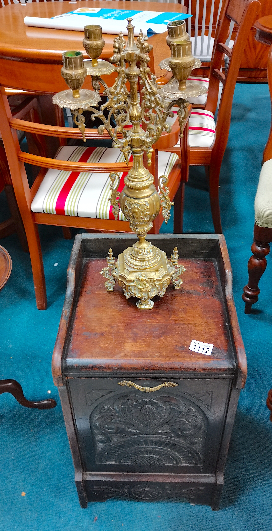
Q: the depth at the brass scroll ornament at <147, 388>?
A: It's roughly 46.1 inches from the lens.
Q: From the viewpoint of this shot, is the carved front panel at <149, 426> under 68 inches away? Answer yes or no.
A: yes
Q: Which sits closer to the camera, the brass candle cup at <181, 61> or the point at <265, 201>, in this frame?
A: Closer: the brass candle cup at <181, 61>
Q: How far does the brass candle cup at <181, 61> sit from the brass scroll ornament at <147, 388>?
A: It's about 24.0 inches.
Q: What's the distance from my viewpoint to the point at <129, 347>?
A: The point at <129, 347> sits about 46.2 inches away.
